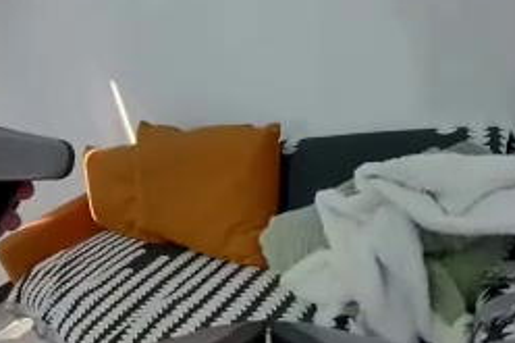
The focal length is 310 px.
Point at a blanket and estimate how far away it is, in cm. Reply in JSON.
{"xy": [372, 221], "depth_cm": 48.2}
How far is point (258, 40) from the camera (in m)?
0.797
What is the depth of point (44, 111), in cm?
167.5
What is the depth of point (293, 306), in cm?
62.7
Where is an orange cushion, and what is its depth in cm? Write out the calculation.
Pixel: (206, 181)
Edges: (207, 253), (209, 127)
Span in pixels = √((209 − 207)² + (253 − 127)²) = 126 px
Actual span ≈ 35.2 cm
Depth = focal length × actual span ÷ span in pixels = 310 × 35.2 ÷ 126 = 86.6 cm
